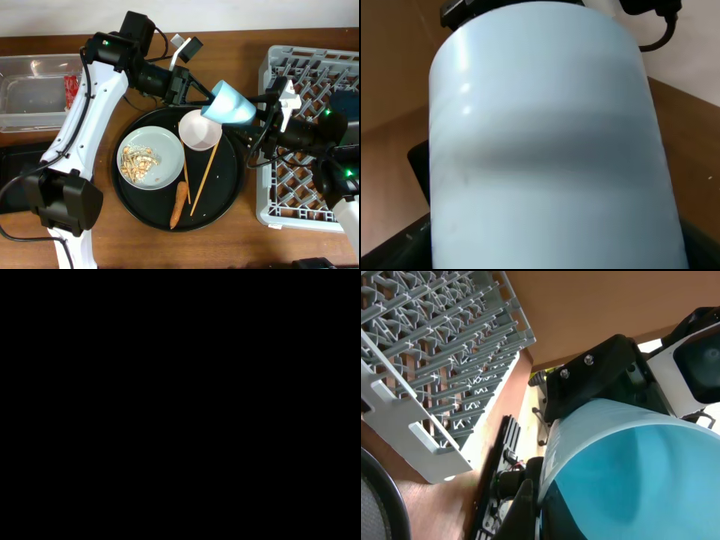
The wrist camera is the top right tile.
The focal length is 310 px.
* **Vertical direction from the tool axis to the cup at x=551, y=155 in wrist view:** Up.
